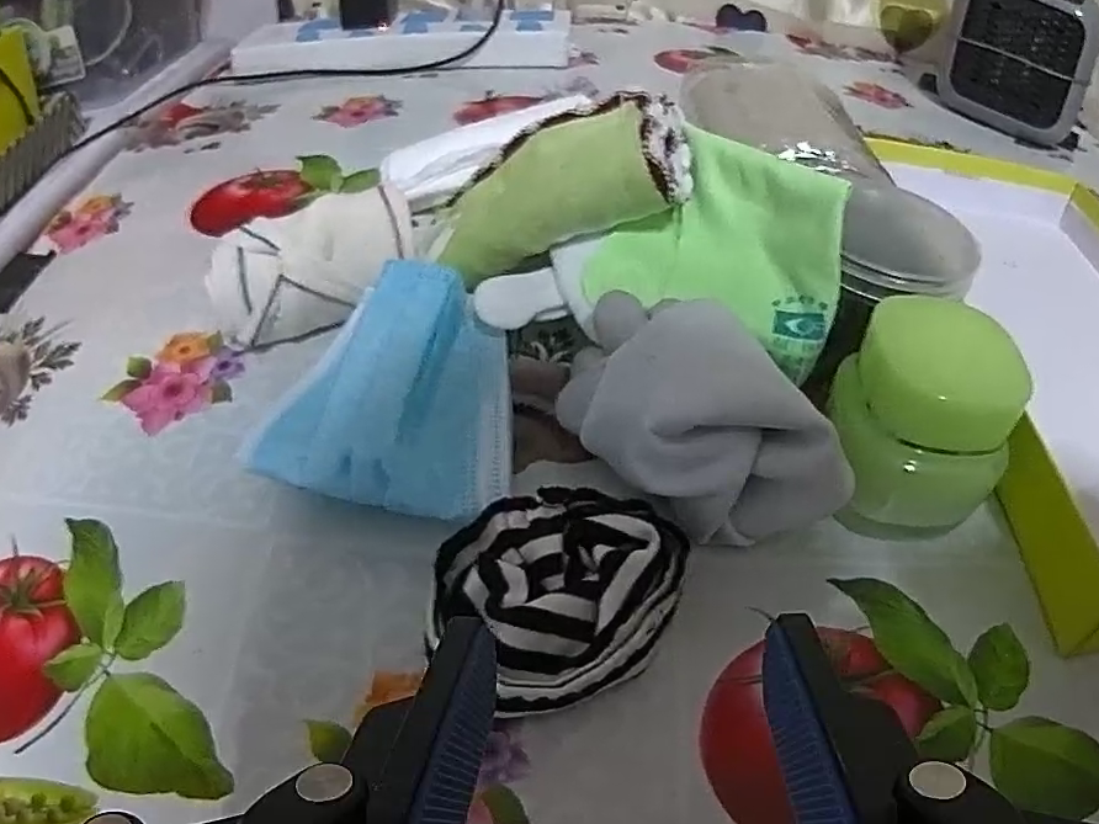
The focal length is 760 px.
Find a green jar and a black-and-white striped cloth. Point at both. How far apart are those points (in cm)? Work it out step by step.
Green jar: pixel (933, 395), depth ≈ 18.9 cm
Black-and-white striped cloth: pixel (569, 573), depth ≈ 18.7 cm
Gap across the image ≈ 10.5 cm
Depth gap = 18.9 − 18.7 = 0.2 cm
Straight-line distance = √(gap across the image² + depth gap²) = √(10.5² + 0.2²) = 10.5 cm
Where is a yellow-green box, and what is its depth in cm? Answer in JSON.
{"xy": [1090, 612], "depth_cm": 18.6}
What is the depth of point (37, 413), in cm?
23.3
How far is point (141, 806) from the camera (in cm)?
14.7
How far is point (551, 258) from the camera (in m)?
0.259
